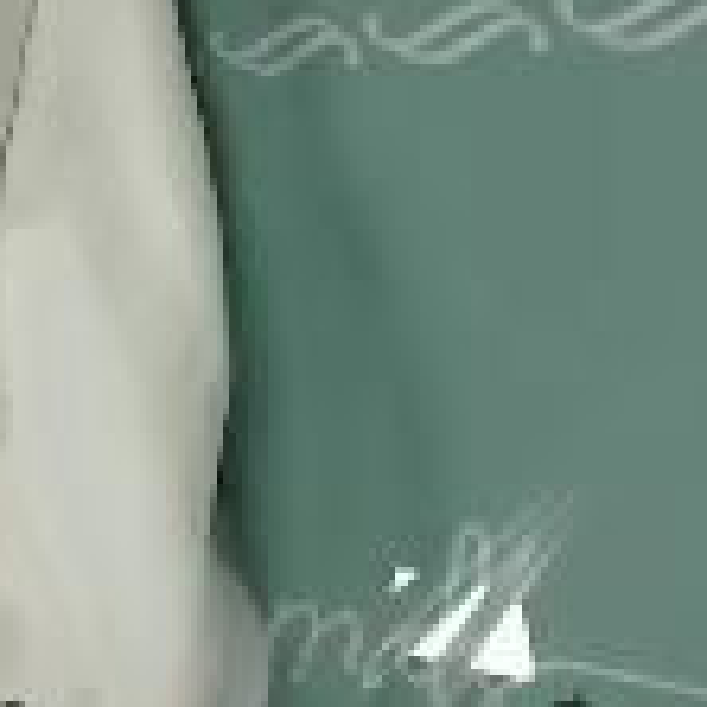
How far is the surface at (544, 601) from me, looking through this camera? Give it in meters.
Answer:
roughly 0.269 meters
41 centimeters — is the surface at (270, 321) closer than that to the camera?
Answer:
yes
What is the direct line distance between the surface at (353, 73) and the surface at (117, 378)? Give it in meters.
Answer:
roughly 0.076 meters
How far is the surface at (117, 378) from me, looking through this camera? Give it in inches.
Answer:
roughly 11.1 inches
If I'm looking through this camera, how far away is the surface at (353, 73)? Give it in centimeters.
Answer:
roughly 25.1 centimeters
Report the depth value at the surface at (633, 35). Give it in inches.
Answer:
roughly 8.7 inches
